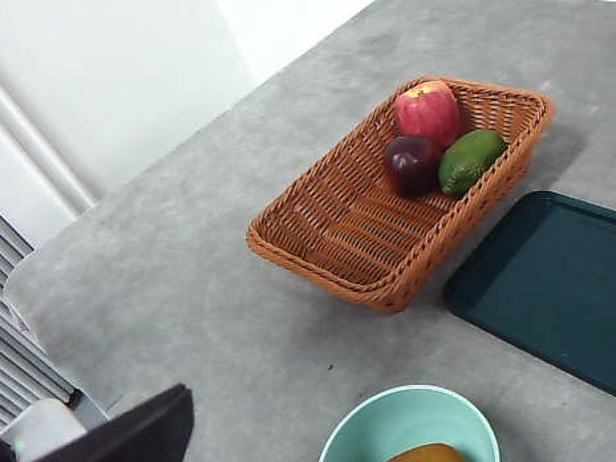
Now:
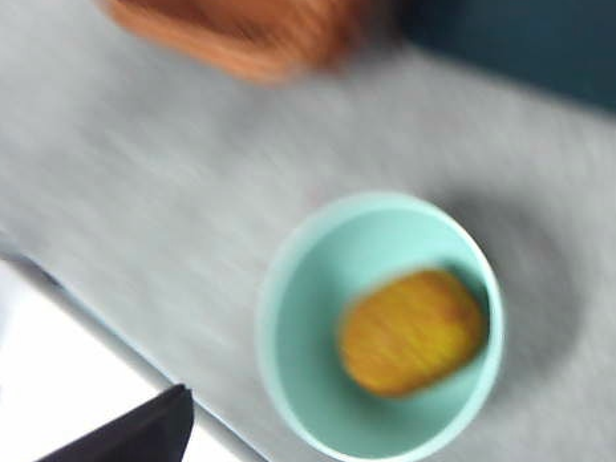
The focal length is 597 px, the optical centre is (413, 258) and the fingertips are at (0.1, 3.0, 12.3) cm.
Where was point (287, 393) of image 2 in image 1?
out of view
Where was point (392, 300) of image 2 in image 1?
[419, 457]
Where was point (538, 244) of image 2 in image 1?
[521, 452]
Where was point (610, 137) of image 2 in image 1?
[577, 388]
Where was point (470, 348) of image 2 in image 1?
out of view
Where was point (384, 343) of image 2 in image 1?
out of view
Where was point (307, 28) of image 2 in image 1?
[398, 281]
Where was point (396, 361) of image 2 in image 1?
out of view
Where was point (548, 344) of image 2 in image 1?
out of view
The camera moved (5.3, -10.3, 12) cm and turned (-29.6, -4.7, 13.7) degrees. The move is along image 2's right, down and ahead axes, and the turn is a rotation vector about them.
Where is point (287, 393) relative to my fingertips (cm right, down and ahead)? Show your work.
Match in image 1: out of view, so can't triangulate
Estimated depth ≈ 28.4 cm
Right of the camera = (x - centre x) * depth / focal length = (287 - 413) * 28.4 / 597 = -6.0 cm
Down from the camera = (y - centre y) * depth / focal length = (393 - 258) * 28.4 / 597 = 6.4 cm
Offset = (right, down, depth) - fingertips = (-6.0, 6.4, 28.4) - (0.1, 3.0, 12.3) = (-6.1, 3.4, 16.1) cm
Between the fingers? no
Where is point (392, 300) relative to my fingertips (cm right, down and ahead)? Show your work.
Match in image 1: (419, 457)
Lens distortion: small
Corrected for the turn = (419, 457) rotated by (29.6, 4.7, -13.7) degrees = (477, 130)
Parallax in y = 130 - 300 = -170 px
Pixels from centre = 130 - 258 = -128 px
Depth = (focal length * move down - pixels from centre * move ahead) / parallax = (597 * (-10.3) - (-128) * 12) / (-170) = (-6149.1 - (-1536)) / (-170) = -4613.1 / (-170) = 27.1 cm
Right of the camera = (x - centre x) * depth / focal length = (392 - 413) * 27.1 / 597 = -1.0 cm
Down from the camera = (y - centre y) * depth / focal length = (300 - 258) * 27.1 / 597 = 1.9 cm
Offset = (right, down, depth) - fingertips = (-1.0, 1.9, 27.1) - (0.1, 3.0, 12.3) = (-1.1, -1.1, 14.8) cm
Between the fingers? no
